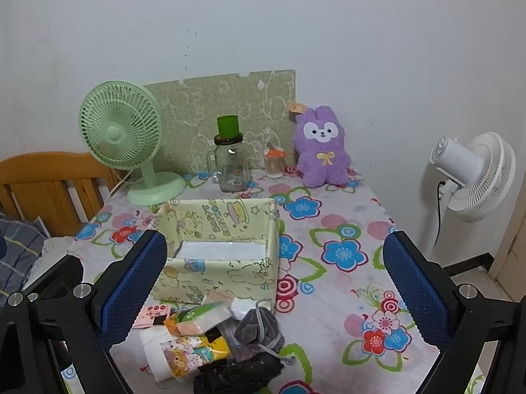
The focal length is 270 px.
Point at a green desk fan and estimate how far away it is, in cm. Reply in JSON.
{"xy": [121, 128], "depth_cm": 52.0}
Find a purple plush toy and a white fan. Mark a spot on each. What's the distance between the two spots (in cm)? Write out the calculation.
Purple plush toy: at (319, 136), depth ≈ 68.3 cm
White fan: at (480, 170), depth ≈ 62.4 cm
Offset across the image ≈ 49.5 cm
Depth offset = 68.3 - 62.4 = 5.9 cm
Straight-line distance = √(offset across the image² + depth offset²) = √(49.5² + 5.9²) = 49.9 cm
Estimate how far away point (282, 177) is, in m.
0.747
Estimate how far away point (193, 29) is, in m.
0.666
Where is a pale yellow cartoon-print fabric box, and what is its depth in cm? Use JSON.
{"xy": [192, 219], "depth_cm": 46.0}
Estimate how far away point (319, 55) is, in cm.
71.0
